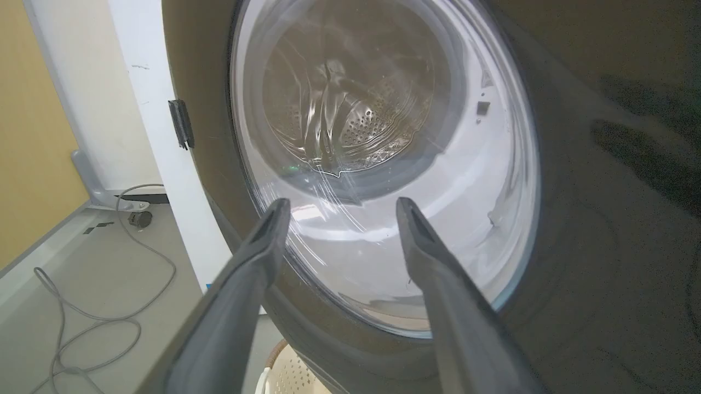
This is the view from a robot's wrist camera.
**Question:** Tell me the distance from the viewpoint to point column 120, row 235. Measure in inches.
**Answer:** That's 34.2 in.

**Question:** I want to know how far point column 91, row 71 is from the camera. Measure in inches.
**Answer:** Close to 29.9 in.

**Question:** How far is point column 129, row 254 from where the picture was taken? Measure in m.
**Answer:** The camera is 0.790 m from point column 129, row 254.

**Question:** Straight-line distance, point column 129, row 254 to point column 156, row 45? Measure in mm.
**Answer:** That's roughly 739 mm.

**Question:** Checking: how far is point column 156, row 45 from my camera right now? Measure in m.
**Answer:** Its depth is about 0.315 m.

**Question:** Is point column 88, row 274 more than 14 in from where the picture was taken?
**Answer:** yep

